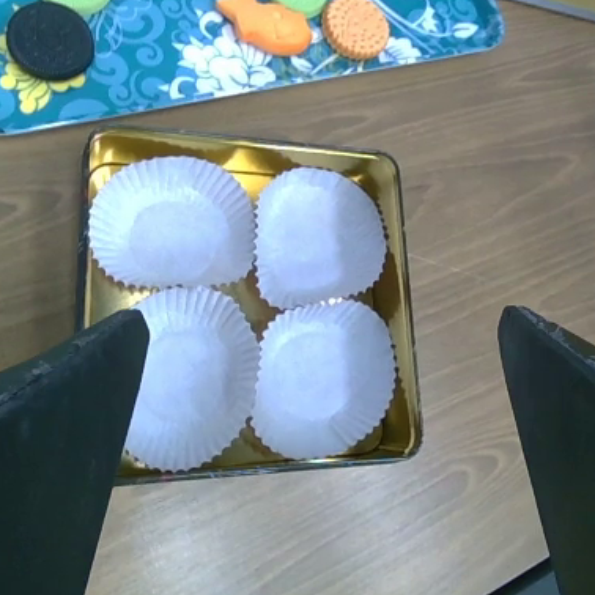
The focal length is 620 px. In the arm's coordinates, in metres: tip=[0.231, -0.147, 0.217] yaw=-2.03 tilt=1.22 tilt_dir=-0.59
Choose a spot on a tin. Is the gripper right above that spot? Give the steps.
Tin: pixel (383, 183)
Going straight down, the gripper lands at: (201, 394)
Error right in the picture ~ 0.095 m
Error up in the picture ~ 0.121 m
Picture right, in the arm's axes = (cos(yaw), sin(yaw)) = (cos(-2.03), sin(-2.03)) = (-0.443, -0.896)
Picture up, in the arm's axes = (-sin(yaw), cos(yaw)) = (0.896, -0.443)
Move = error right * picture right + error up * picture up = 0.095 * (-0.443, -0.896) + 0.121 * (0.896, -0.443) = (0.066, -0.139) m
New position = tip + move = (0.231, -0.147) + (0.066, -0.139) = (0.297, -0.286) m
Length of the move = sqrt(0.066**2 + (-0.139)**2) = 0.154 m
Lined up (within 0.02 m)? 0.154 >= 0.02, so no
